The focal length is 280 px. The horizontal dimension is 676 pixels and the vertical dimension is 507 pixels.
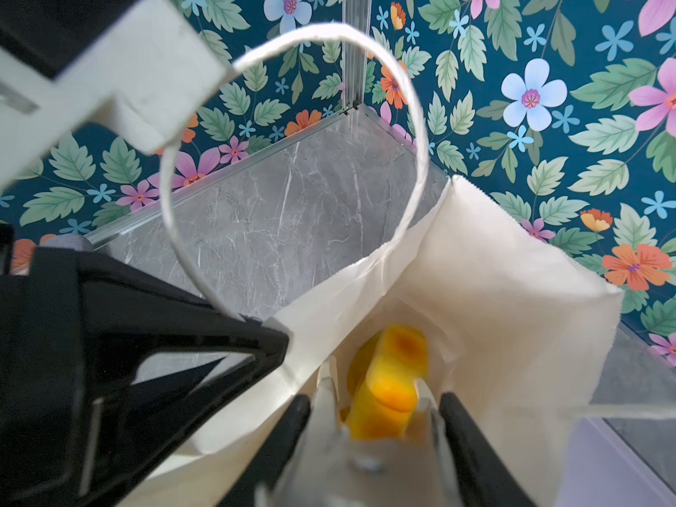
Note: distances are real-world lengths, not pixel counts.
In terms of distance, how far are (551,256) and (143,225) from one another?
0.535m

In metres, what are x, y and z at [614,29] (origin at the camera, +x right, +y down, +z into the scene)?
(0.299, -0.226, 0.271)

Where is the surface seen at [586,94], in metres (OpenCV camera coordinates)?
(0.309, -0.185, 0.317)

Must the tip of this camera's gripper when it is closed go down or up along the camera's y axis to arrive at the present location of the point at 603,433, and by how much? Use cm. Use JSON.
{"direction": "down", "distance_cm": 16.6}

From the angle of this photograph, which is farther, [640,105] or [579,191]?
[579,191]

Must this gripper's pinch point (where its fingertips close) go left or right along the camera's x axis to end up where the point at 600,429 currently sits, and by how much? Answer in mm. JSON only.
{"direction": "right", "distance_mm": 326}

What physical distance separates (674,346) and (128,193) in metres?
0.873

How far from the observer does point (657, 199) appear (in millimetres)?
311

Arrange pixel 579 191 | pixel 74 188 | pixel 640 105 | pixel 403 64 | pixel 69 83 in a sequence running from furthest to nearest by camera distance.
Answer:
pixel 403 64 > pixel 74 188 > pixel 579 191 > pixel 640 105 > pixel 69 83

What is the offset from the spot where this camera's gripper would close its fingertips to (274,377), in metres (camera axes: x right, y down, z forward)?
(-0.039, 0.005, 0.042)

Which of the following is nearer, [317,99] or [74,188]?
[74,188]

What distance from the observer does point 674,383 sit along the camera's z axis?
35.9 cm

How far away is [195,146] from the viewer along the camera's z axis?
50.9cm

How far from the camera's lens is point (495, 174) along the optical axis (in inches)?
18.48

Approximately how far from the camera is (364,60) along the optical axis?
0.576m

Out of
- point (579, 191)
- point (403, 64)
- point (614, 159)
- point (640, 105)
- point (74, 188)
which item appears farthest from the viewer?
point (403, 64)

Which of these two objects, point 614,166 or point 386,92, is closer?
point 614,166

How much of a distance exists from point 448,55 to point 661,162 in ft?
1.037

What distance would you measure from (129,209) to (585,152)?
704mm

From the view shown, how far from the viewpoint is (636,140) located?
0.300 metres

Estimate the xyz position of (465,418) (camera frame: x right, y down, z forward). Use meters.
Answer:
(0.033, 0.040, 0.071)

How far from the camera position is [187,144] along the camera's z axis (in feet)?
1.641

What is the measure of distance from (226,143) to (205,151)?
38 millimetres

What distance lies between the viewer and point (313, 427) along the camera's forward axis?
0.077 metres

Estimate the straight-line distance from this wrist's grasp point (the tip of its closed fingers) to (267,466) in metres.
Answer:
0.043

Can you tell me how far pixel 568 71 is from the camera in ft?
1.051

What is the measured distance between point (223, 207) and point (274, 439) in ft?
1.572
